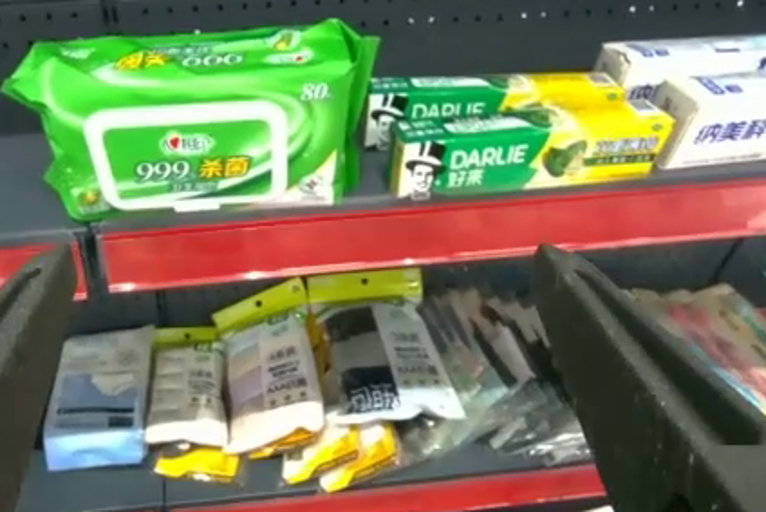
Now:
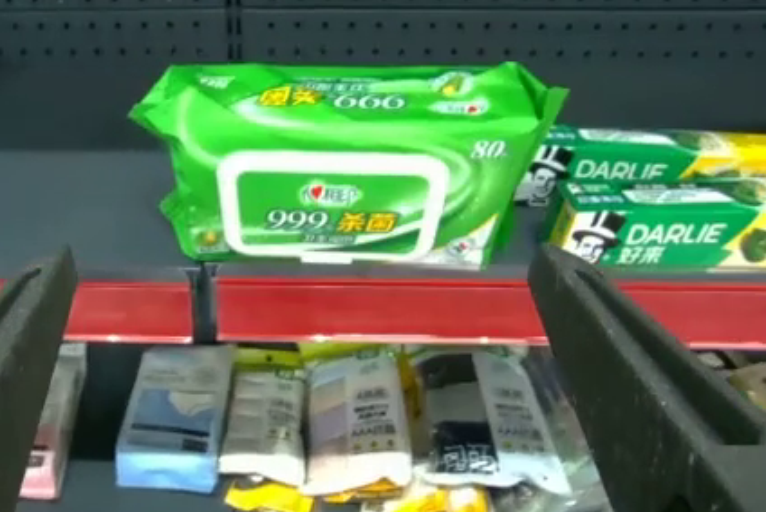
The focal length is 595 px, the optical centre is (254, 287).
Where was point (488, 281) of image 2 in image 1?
[344, 213]
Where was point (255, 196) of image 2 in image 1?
[122, 151]
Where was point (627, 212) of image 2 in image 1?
[447, 141]
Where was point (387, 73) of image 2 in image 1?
[229, 36]
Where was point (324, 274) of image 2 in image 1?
[198, 222]
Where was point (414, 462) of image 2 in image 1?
[326, 409]
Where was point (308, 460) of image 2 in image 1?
[229, 421]
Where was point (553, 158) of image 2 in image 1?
[391, 104]
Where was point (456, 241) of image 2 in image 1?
[306, 178]
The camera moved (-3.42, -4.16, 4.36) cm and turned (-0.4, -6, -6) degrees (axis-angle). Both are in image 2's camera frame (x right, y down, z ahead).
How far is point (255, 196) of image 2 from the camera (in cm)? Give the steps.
Same point in image 1: (122, 151)
Lens distortion: small
With the camera's turn undone = (122, 151) rotated by (0.4, 6, 6) degrees = (201, 139)
Parallax in y = 139 − 196 = -57 px
Pixels from centre = 139 − 287 = -148 px
Depth = (focal length × move down − pixels from centre × move ahead) ÷ parallax = (595 × (-4.16) − (-148) × 4.36) ÷ (-57) = (-2475.2 − (-645.28)) ÷ (-57) = -1829.92 ÷ (-57) = 32.1 cm
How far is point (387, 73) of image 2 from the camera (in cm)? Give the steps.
Same point in image 1: (229, 36)
Lens distortion: small
With the camera's turn undone = (229, 36) rotated by (0.4, 6, 6) degrees = (318, 32)
Parallax in x = 318 − 387 = -69 px
Pixels from centre = 318 − 254 = 64 px
Depth = (focal length × move right − pixels from centre × move ahead) ÷ parallax = (595 × (-3.42) − 64 × 4.36) ÷ (-69) = (-2034.9 − 279.04) ÷ (-69) = -2313.94 ÷ (-69) = 33.5 cm
